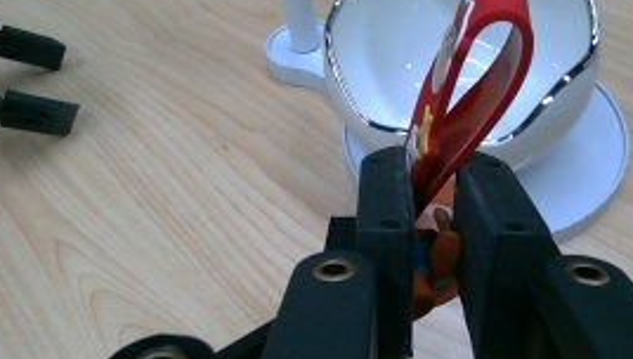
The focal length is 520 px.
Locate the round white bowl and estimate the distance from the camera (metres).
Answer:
[397,22], 0.299 metres

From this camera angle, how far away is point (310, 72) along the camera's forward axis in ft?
1.15

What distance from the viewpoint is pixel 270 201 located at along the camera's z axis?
305 mm

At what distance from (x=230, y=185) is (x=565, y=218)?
7.55 inches

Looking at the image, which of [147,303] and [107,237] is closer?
[147,303]

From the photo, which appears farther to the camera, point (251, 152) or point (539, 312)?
point (251, 152)

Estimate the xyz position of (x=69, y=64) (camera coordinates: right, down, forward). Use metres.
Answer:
(-0.187, -0.088, 0.422)

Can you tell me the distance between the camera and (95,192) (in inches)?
13.10

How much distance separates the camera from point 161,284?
0.930ft

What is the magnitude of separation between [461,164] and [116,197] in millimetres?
272

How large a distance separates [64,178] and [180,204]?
83mm

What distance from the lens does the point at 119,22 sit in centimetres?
45.2

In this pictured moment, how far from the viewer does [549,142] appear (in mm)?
228

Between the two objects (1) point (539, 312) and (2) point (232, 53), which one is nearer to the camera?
(1) point (539, 312)

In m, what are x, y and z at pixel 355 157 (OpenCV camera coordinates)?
(0.023, -0.013, 0.297)

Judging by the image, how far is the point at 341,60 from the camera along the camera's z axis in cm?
27.0

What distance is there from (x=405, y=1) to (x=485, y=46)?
0.05 meters

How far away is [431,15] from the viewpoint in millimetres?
301
